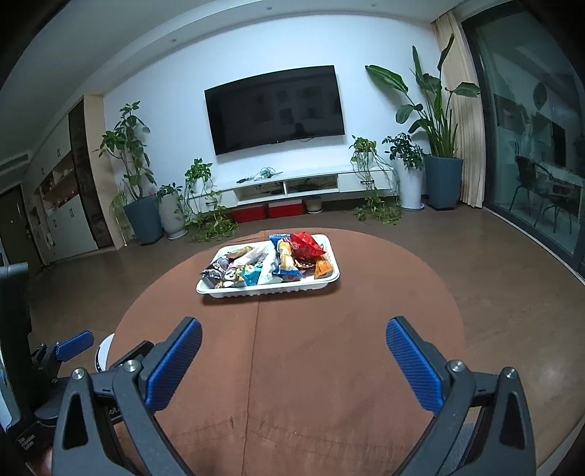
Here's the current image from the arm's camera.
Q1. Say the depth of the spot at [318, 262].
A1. 0.452 metres, roughly.

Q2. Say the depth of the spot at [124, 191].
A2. 2.170 metres, roughly.

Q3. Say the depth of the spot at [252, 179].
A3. 2.145 metres, roughly.

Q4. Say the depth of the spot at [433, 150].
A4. 2.014 metres, roughly.

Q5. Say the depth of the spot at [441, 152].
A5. 1.941 metres, roughly.

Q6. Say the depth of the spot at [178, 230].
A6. 2.221 metres, roughly.

